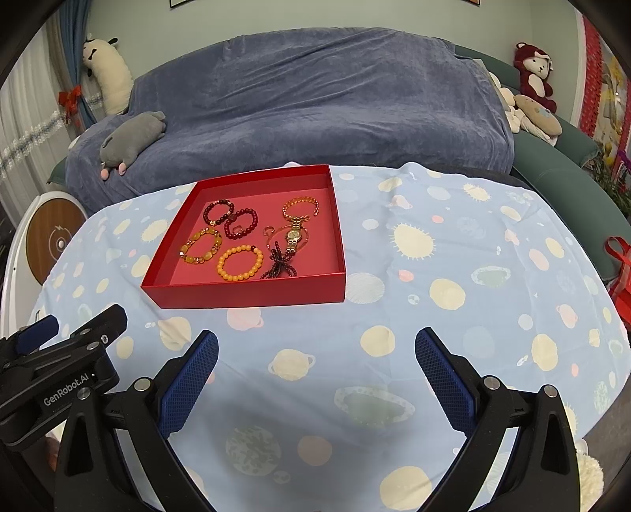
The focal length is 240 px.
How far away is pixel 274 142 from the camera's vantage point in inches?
32.23

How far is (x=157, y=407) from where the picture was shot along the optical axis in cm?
5.5

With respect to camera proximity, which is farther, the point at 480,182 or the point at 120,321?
the point at 480,182

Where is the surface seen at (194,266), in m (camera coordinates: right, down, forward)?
(-0.175, 0.002, 0.319)

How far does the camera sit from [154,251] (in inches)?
13.84

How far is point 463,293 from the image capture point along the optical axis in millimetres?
259

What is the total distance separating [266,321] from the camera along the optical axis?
0.256m

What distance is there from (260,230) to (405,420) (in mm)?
312

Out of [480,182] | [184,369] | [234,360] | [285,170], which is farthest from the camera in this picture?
[480,182]

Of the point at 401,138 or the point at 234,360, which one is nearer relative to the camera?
the point at 234,360

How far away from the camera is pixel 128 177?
81.9cm

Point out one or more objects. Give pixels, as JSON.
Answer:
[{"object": "red plush monkey", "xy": [535, 75]}, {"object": "gold bangle", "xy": [301, 208]}]

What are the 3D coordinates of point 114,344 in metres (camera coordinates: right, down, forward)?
(-0.277, 0.108, 0.235)

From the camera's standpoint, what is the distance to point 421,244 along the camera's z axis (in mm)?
317

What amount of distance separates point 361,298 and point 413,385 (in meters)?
0.111

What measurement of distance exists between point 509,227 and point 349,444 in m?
0.416

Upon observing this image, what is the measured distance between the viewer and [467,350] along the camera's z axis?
0.211 meters

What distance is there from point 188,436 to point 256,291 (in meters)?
0.171
